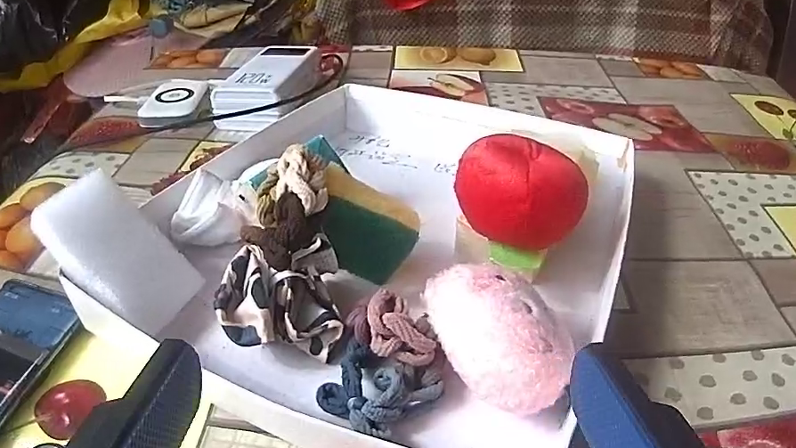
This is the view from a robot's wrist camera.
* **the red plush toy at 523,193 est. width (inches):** 2.7
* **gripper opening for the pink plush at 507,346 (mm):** 45
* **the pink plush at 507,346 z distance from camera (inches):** 7.7
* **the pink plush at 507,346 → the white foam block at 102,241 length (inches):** 7.6
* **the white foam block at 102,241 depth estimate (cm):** 24.5
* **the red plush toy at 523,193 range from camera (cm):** 25.1
